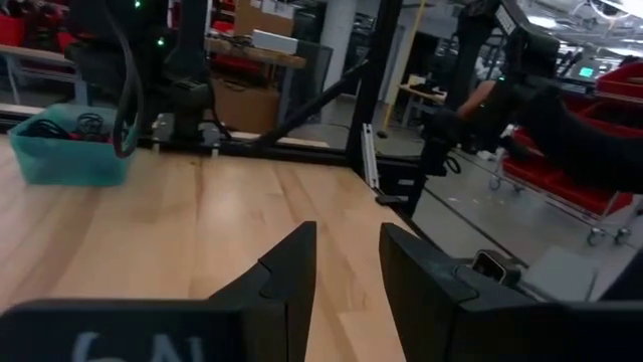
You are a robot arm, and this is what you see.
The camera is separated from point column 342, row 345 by 30.1 centimetres.
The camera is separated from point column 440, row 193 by 324.6 centimetres.
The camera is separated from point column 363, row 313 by 34.4 centimetres.
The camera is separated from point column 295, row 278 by 6.8 centimetres.
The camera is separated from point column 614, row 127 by 269.1 centimetres.
